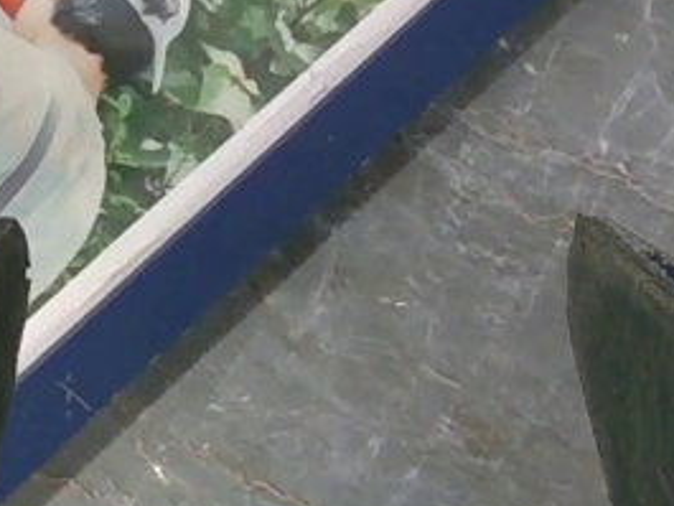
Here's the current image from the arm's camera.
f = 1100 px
Q1. how far is it pixel (54, 80) to pixel (194, 82)
Give it in centimeters. Digits only.
A1. 3.5

Q2. how far away is pixel (291, 151) from pixel (367, 158)
Give it in centimeters. Digits only.
A2. 2.2

Q3. Tell me the distance from the viewpoint to pixel (54, 80). Give it in centimeters. Digits only.
A3. 26.8

Q4. How far does the camera sit from pixel (367, 158)? Give it in centimeters. Digits only.
A4. 29.8

Q5. How much distance separates the camera from pixel (459, 100)? Give it in centimeters. Digits only.
A5. 31.6

